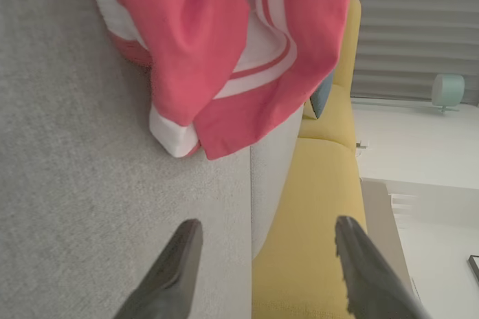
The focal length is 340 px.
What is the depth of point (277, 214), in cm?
113.0
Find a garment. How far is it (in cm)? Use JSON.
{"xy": [223, 6], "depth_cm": 13.9}
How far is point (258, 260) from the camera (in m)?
0.931
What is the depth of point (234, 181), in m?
0.345
